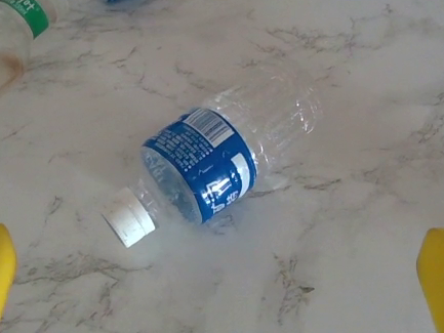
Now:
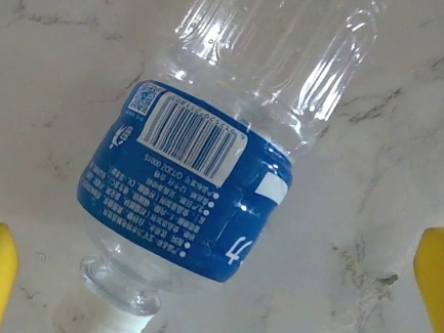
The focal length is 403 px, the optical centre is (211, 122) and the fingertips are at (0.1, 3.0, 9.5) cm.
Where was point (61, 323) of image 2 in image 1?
[105, 204]
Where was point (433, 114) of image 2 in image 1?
[359, 199]
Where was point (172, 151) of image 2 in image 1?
[197, 126]
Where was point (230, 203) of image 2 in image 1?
[217, 155]
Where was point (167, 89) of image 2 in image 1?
[203, 108]
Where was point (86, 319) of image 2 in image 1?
[121, 202]
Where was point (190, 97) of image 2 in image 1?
[212, 111]
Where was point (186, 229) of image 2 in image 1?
[191, 159]
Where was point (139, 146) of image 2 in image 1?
[183, 123]
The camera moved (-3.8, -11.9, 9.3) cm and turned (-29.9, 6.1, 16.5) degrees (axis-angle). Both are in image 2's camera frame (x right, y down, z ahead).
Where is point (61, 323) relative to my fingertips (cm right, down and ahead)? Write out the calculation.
Same point in image 1: (105, 204)
Lens distortion: small
With the camera's turn undone = (105, 204) rotated by (29.9, -6.1, -16.5) degrees = (54, 26)
Shift in y = 26 - 323 = -297 px
Pixels from centre = 26 - 122 = -96 px
Depth = (focal length * move down - pixels from centre * move ahead) / shift = (403 * (-11.9) - (-96) * 9.3) / (-297) = (-4795.7 - (-892.8)) / (-297) = -3902.9 / (-297) = 13.1 cm
Right of the camera = (x - centre x) * depth / focal length = (61 - 211) * 13.1 / 403 = -4.9 cm
Down from the camera = (y - centre y) * depth / focal length = (323 - 122) * 13.1 / 403 = 6.5 cm
Offset = (right, down, depth) - fingertips = (-4.9, 6.5, 13.1) - (0.1, 3.0, 9.5) = (-5.0, 3.5, 3.6) cm
Between the fingers? no
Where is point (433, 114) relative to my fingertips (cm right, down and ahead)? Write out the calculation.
Same point in image 1: (359, 199)
Lens distortion: small
With the camera's turn undone = (359, 199) rotated by (29.9, -6.1, -16.5) degrees = (304, -56)
Shift in y = -56 - 114 = -170 px
Pixels from centre = -56 - 122 = -178 px
Depth = (focal length * move down - pixels from centre * move ahead) / shift = (403 * (-11.9) - (-178) * 9.3) / (-170) = (-4795.7 - (-1655.4)) / (-170) = -3140.3 / (-170) = 18.5 cm
Right of the camera = (x - centre x) * depth / focal length = (433 - 211) * 18.5 / 403 = 10.2 cm
Down from the camera = (y - centre y) * depth / focal length = (114 - 122) * 18.5 / 403 = -0.4 cm
Offset = (right, down, depth) - fingertips = (10.2, -0.4, 18.5) - (0.1, 3.0, 9.5) = (10.1, -3.4, 9.0) cm
Between the fingers? no
